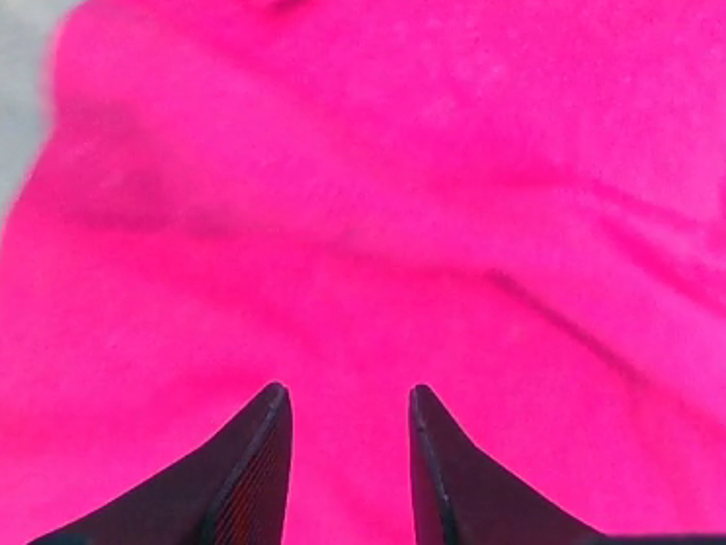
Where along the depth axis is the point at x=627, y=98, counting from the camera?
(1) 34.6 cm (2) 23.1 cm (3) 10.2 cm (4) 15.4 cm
2
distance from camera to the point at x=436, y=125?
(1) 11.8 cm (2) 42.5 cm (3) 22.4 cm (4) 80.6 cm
3
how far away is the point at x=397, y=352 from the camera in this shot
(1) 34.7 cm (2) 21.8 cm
2
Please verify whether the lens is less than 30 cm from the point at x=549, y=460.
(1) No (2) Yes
2
